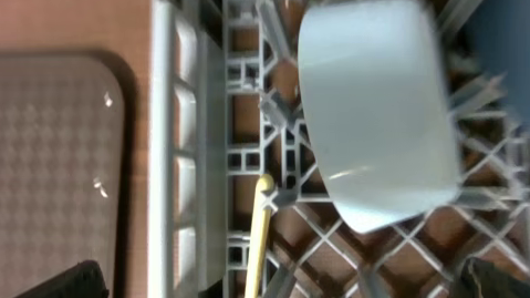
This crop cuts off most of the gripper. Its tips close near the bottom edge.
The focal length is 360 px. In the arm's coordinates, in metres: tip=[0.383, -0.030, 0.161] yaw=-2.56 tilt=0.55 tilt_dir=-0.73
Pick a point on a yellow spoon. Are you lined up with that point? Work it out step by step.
Yellow spoon: pixel (263, 186)
Going straight down, the gripper lands at: (311, 230)
Gap right in the picture ≈ -0.029 m
Gap up in the picture ≈ 0.031 m
Picture right, in the arm's axes = (cos(yaw), sin(yaw)) = (cos(-2.56), sin(-2.56)) = (-0.836, -0.549)
Picture up, in the arm's axes = (-sin(yaw), cos(yaw)) = (0.549, -0.836)
Move = gap right × picture right + gap up × picture up = -0.029 × (-0.836, -0.549) + 0.031 × (0.549, -0.836) = (0.041, -0.010) m
New position = tip + move = (0.383, -0.030) + (0.041, -0.010) = (0.424, -0.040) m
Length of the move = √(0.041² + (-0.010)²) = 0.042 m
Lined up (within 0.02 m)? 0.042 ≥ 0.02, so no
